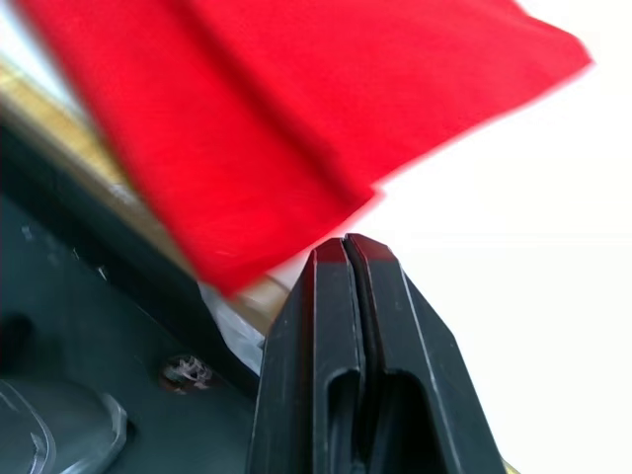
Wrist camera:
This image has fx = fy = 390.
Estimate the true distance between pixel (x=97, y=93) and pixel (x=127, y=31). 24 millimetres.
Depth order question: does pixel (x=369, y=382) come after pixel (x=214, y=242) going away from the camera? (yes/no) No.
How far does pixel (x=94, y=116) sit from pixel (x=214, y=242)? 62 millimetres.
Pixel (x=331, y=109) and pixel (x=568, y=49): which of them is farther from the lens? Pixel (x=568, y=49).
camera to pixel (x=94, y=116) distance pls 121 millimetres.
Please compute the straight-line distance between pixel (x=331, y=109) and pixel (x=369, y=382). 94 millimetres.
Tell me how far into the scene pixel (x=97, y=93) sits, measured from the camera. 121 millimetres.
